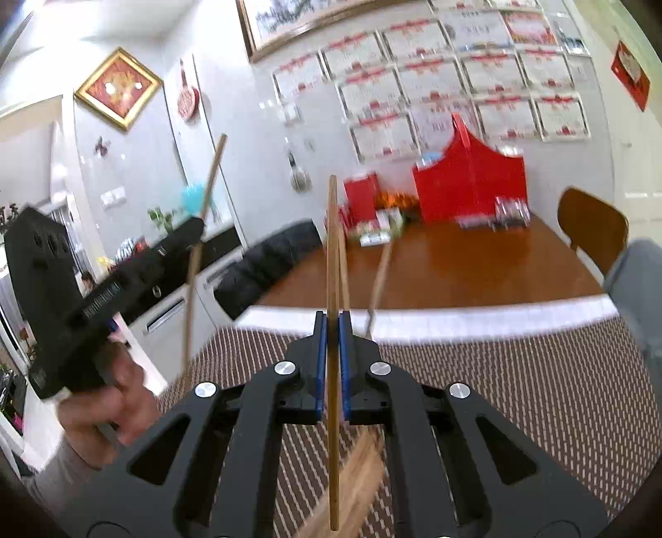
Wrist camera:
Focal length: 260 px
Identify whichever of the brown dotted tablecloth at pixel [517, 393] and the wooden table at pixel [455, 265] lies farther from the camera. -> wooden table
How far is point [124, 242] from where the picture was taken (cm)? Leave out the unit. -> 95
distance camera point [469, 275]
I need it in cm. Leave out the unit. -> 49
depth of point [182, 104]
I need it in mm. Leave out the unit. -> 1151
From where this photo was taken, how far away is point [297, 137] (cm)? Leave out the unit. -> 110
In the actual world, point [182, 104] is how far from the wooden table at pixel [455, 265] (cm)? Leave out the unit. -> 164
